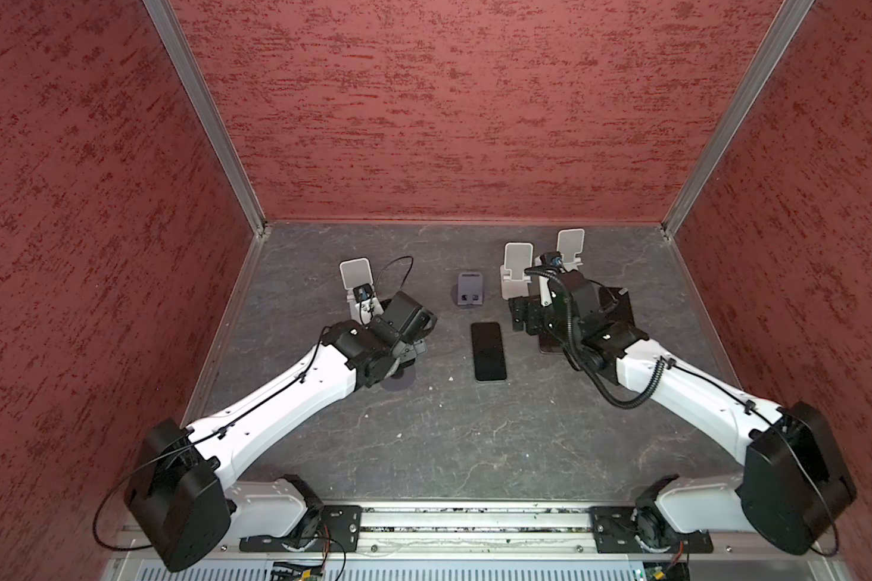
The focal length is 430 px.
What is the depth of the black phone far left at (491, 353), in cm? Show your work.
Edge pixels: (491, 326), (491, 380)
Actual size ≈ 12.6 cm
Size in pixels = 380 - 326 = 54 px
Distance from the camera = focal length × actual size / size in pixels = 430 × 12.6 / 54 = 100.3 cm
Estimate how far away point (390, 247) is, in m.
1.182
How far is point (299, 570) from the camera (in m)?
0.732
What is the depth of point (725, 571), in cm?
73.5
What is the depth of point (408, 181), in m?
1.154
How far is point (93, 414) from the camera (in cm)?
68.6
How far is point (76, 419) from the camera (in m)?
0.659
